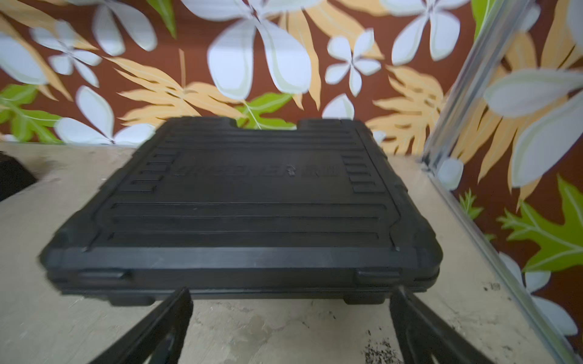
* **the large black case at pixel <246, 207> sideways correction:** left by 4.8 cm
